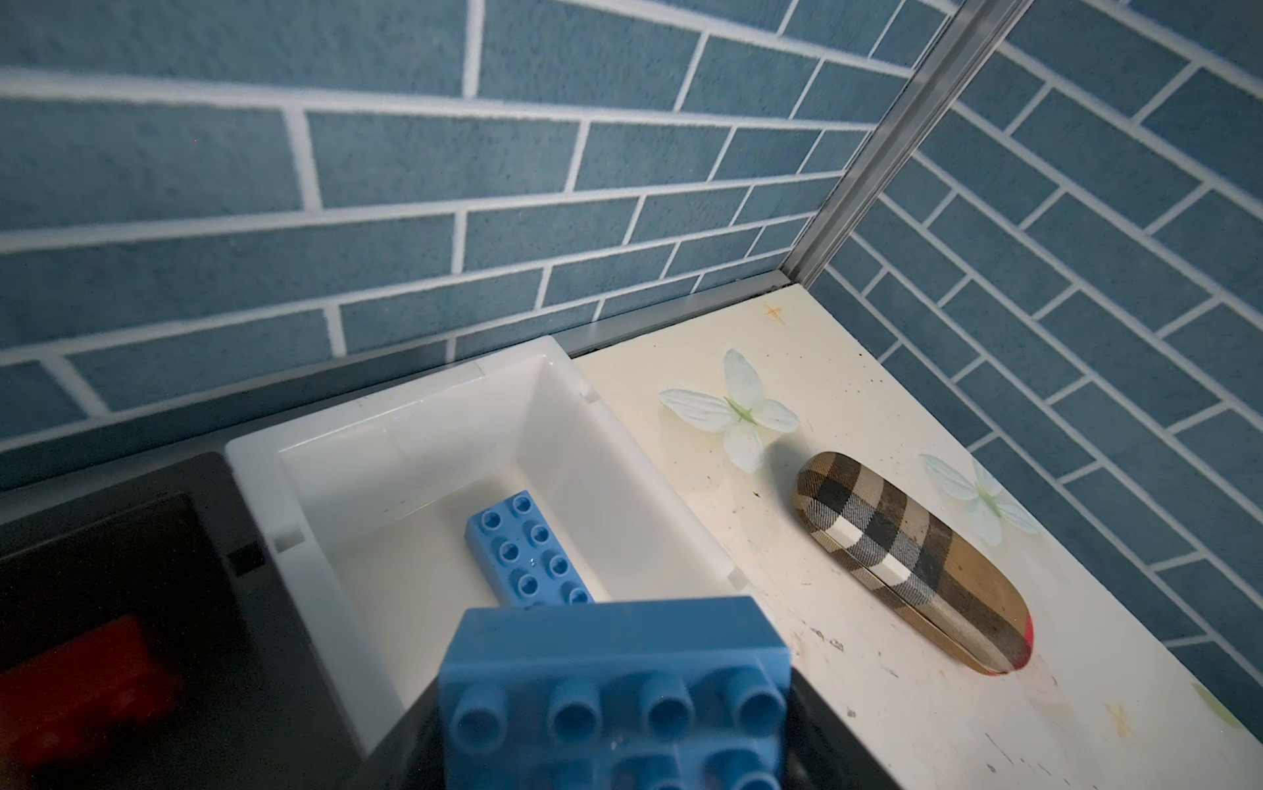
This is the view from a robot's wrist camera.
Q: Quick check: width of the plaid case at column 917, row 561? Give it in inches. Digits only.
A: 2.4
Q: Can you estimate how far the white bin at column 424, row 437 is from the blue brick at column 614, row 685? Give it in inches. Digits only.
A: 5.3
Q: depth of the blue brick at column 614, row 685
Give it in inches. Digits only.
A: 2.7
Q: Find the depth of the plaid case at column 917, row 561. Give it in inches. Digits only.
A: 10.3
